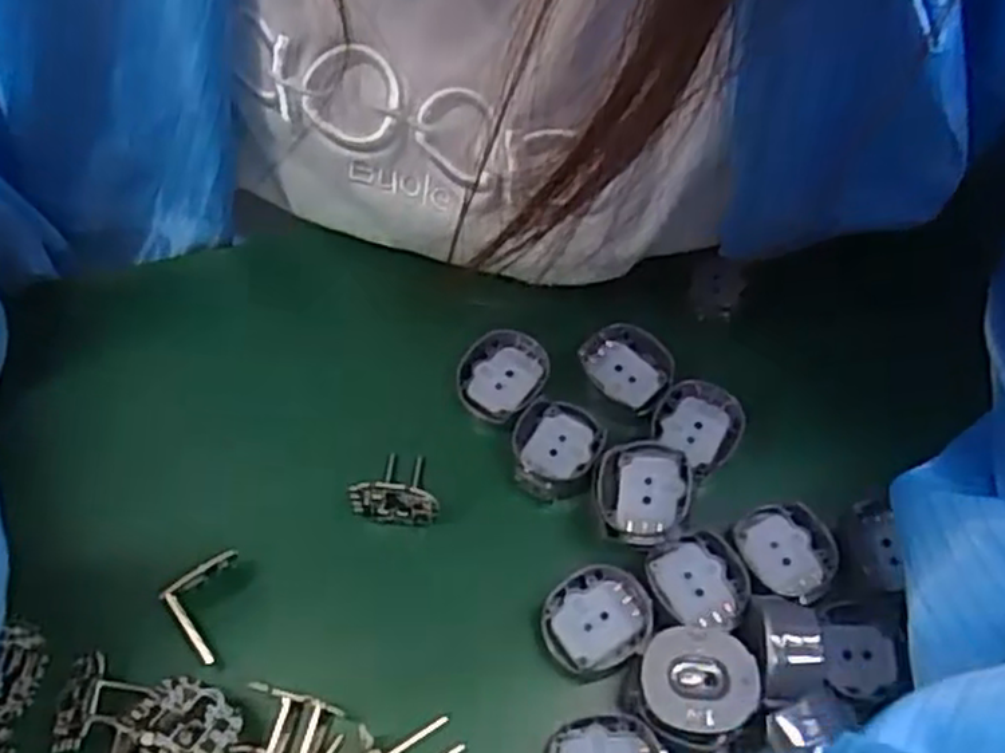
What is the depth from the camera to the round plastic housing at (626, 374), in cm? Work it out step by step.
Edge pixels: (589, 337), (663, 392)
True size across the line of sight ≈ 2.8 cm
Size in pixels = √((663 - 589)² + (392 - 337)²) = 92 px
Focal length ≈ 940 px
Depth = focal length × true size / size in pixels = 940 × 2.8 / 92 = 28.6 cm
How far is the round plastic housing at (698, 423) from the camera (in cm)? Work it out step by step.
Edge pixels: (666, 391), (731, 453)
True size across the line of sight ≈ 2.6 cm
Size in pixels = √((731 - 666)² + (453 - 391)²) = 90 px
Depth = focal length × true size / size in pixels = 940 × 2.6 / 90 = 27.2 cm
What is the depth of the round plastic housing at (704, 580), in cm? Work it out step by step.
Edge pixels: (646, 579), (750, 579)
True size across the line of sight ≈ 2.8 cm
Size in pixels = 750 - 646 = 104 px
Depth = focal length × true size / size in pixels = 940 × 2.8 / 104 = 25.3 cm
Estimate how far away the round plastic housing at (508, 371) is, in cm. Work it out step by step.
Edge pixels: (535, 339), (466, 408)
True size across the line of sight ≈ 2.9 cm
Size in pixels = √((535 - 466)² + (408 - 339)²) = 98 px
Depth = focal length × true size / size in pixels = 940 × 2.9 / 98 = 27.8 cm
